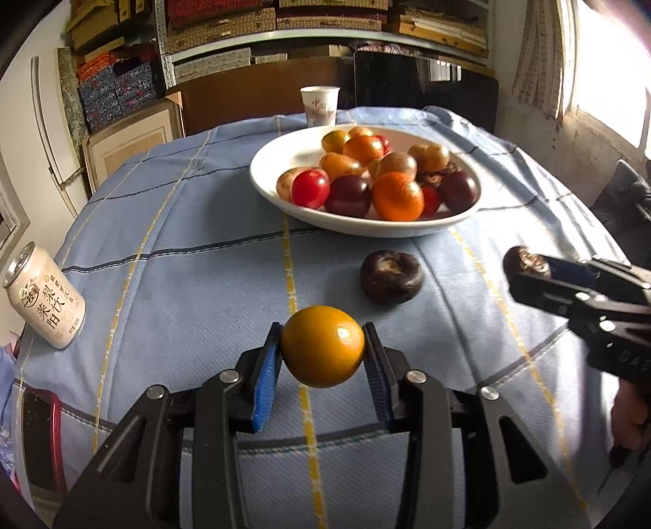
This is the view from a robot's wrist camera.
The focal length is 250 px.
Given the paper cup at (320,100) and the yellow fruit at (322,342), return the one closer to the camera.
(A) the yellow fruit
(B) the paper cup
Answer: (A)
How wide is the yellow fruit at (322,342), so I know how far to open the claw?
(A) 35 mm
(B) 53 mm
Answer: (A)
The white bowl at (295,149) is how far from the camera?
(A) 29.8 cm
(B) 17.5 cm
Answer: (A)
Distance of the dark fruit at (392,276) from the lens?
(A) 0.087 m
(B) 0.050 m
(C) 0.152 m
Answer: (C)
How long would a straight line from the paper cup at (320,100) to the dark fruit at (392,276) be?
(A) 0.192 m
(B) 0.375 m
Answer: (B)
